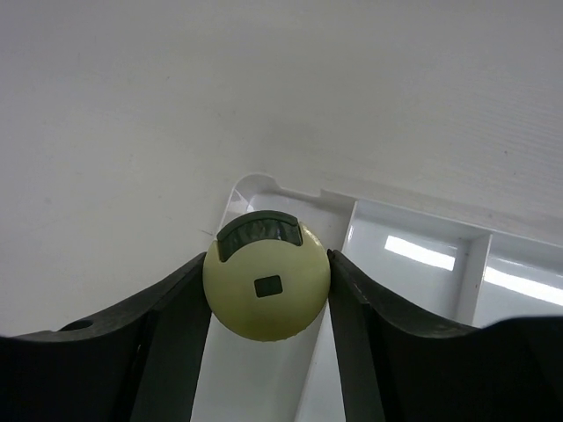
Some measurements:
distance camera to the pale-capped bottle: 12.2cm.
